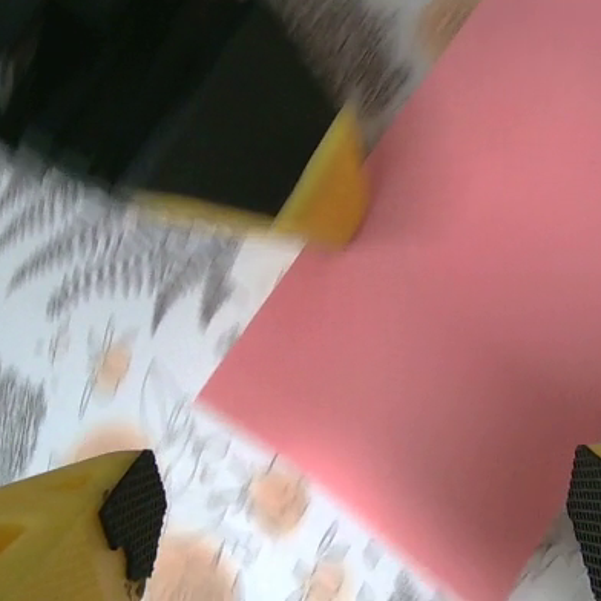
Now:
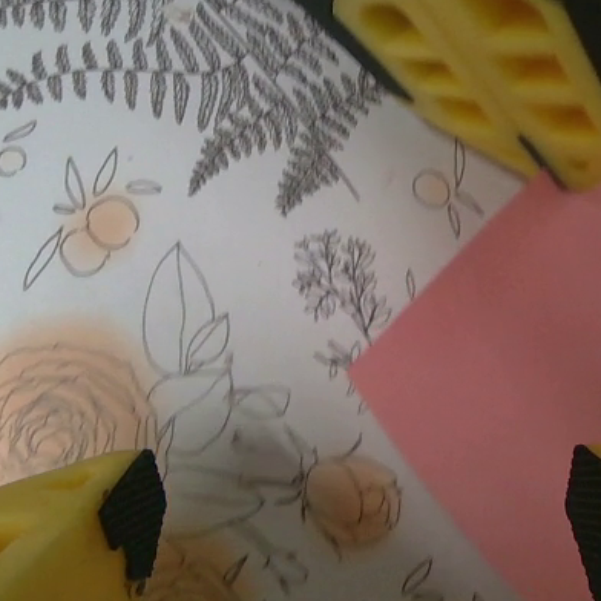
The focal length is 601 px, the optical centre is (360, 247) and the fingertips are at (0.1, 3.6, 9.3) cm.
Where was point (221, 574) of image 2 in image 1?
[209, 562]
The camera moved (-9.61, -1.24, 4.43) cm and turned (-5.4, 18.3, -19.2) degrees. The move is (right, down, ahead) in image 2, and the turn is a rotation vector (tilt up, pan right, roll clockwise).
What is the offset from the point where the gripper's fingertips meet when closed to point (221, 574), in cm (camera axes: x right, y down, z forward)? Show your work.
In image 1: (209, 562)
Lens distortion: small
With the camera's turn undone = (209, 562) rotated by (5.4, -18.3, 19.2) degrees = (-112, 432)
Shift in x = -112 - 221 = -333 px
Pixels from centre = -112 - 360 = -472 px
Depth = (focal length * move right - pixels from centre * move ahead) / shift = (601 * (-9.61) - (-472) * 4.43) / (-333) = (-5775.61 - (-2090.96)) / (-333) = -3684.65 / (-333) = 11.1 cm
Right of the camera = (x - centre x) * depth / focal length = (221 - 360) * 11.1 / 601 = -2.6 cm
Down from the camera = (y - centre y) * depth / focal length = (574 - 247) * 11.1 / 601 = 6.0 cm
From the fingertips = (right, down, depth) - fingertips = (-2.6, 6.0, 11.1) - (0.1, 3.6, 9.3) = (-2.7, 2.4, 1.8) cm
Between the fingers? no
